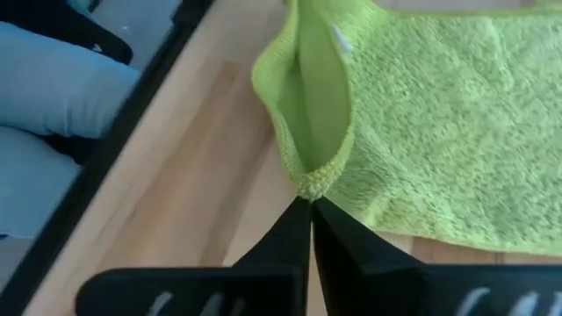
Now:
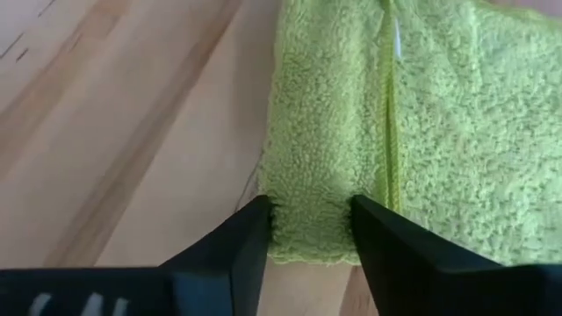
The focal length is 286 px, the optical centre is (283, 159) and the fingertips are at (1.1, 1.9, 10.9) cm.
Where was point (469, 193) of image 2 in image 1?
[518, 178]
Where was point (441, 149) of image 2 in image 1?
[483, 146]
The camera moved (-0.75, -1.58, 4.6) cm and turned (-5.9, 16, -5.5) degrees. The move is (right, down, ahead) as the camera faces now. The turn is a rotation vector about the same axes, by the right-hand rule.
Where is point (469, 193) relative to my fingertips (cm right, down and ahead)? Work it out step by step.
In image 1: (518, 178)
Lens distortion: small
Corrected for the turn = (518, 178) rotated by (5.9, -16, 5.5) degrees = (405, 163)
Disparity in x = 405 − 469 = -64 px
Pixels from centre = 405 − 283 = 122 px
Depth = (focal length × move right − pixels from centre × move ahead) ÷ disparity = (286 × (-0.75) − 122 × 4.6) ÷ (-64) = (-214.5 − 561.2) ÷ (-64) = -775.7 ÷ (-64) = 12.1 cm
Right of the camera = (x − centre x) × depth ÷ focal length = (469 − 283) × 12.1 ÷ 286 = 7.9 cm
Down from the camera = (y − centre y) × depth ÷ focal length = (193 − 159) × 12.1 ÷ 286 = 1.4 cm
Offset = (right, down, depth) − fingertips = (7.9, 1.4, 12.1) − (1.1, 1.9, 10.9) = (6.8, -0.5, 1.2) cm
Between the fingers? no
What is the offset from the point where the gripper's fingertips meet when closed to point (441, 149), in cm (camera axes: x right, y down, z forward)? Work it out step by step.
In image 1: (483, 146)
Lens distortion: small
Corrected for the turn = (483, 146) rotated by (5.9, -16, 5.5) degrees = (384, 133)
Disparity in x = 384 − 441 = -57 px
Pixels from centre = 384 − 283 = 101 px
Depth = (focal length × move right − pixels from centre × move ahead) ÷ disparity = (286 × (-0.75) − 101 × 4.6) ÷ (-57) = (-214.5 − 464.6) ÷ (-57) = -679.1 ÷ (-57) = 11.9 cm
Right of the camera = (x − centre x) × depth ÷ focal length = (441 − 283) × 11.9 ÷ 286 = 6.6 cm
Down from the camera = (y − centre y) × depth ÷ focal length = (149 − 159) × 11.9 ÷ 286 = -0.4 cm
Offset = (right, down, depth) − fingertips = (6.6, -0.4, 11.9) − (1.1, 1.9, 10.9) = (5.5, -2.3, 1.0) cm
Between the fingers? no
